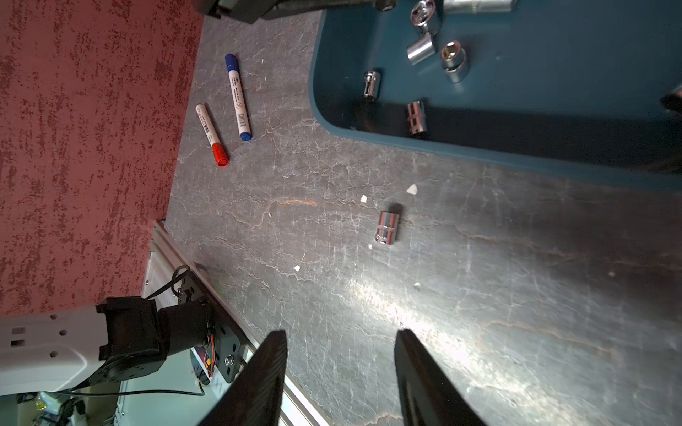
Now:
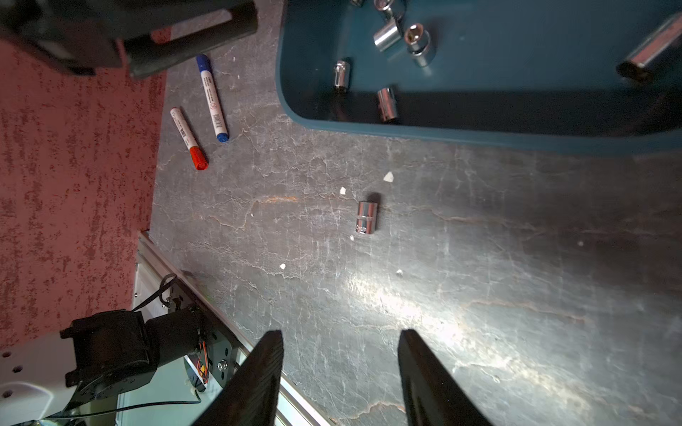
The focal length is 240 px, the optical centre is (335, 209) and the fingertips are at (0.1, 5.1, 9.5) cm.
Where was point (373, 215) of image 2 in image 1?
[394, 226]
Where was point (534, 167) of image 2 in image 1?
[565, 193]
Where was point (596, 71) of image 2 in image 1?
[636, 102]
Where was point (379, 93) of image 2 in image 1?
[408, 106]
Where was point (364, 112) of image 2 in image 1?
[391, 123]
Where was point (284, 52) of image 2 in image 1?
[318, 59]
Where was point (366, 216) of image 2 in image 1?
[388, 226]
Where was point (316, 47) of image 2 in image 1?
[348, 55]
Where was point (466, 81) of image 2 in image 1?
[499, 100]
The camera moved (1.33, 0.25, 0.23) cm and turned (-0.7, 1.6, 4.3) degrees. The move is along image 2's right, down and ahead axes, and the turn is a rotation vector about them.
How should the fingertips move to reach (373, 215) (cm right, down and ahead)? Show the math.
Same point in image 1: (394, 226)
Lens distortion: small
With the camera's turn undone = (394, 226) rotated by (0.7, -1.6, -4.3) degrees = (388, 219)
Shift in x = 388 − 373 = 15 px
Pixels from centre = 388 − 335 = 53 px
Depth = (focal length × move right − pixels from centre × move ahead) / shift = (240 × 1.33 − 53 × 0.23) / 15 = (319.2 − 12.19) / 15 = 307.01 / 15 = 20.5 cm
Right of the camera = (x − centre x) × depth / focal length = (373 − 335) × 20.5 / 240 = 3.2 cm
Down from the camera = (y − centre y) × depth / focal length = (215 − 209) × 20.5 / 240 = 0.5 cm
From the fingertips = (right, down, depth) − fingertips = (3.2, 0.5, 20.5) − (0.1, 5.1, 9.5) = (3.1, -4.6, 11.0) cm
If I closed now, would that point be between the fingertips? no
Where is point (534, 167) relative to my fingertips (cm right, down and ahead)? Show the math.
Same point in image 1: (565, 193)
Lens distortion: small
With the camera's turn undone = (565, 193) rotated by (0.7, -1.6, -4.3) degrees = (551, 174)
Shift in x = 551 − 534 = 17 px
Pixels from centre = 551 − 335 = 216 px
Depth = (focal length × move right − pixels from centre × move ahead) / shift = (240 × 1.33 − 216 × 0.23) / 17 = (319.2 − 49.68) / 17 = 269.52 / 17 = 15.9 cm
Right of the camera ≈ 13.2 cm
Down from the camera ≈ -2.5 cm
From the fingertips = (right, down, depth) − fingertips = (13.2, -2.5, 15.9) − (0.1, 5.1, 9.5) = (13.1, -7.6, 6.4) cm
If I closed now, would that point be between the fingertips? no
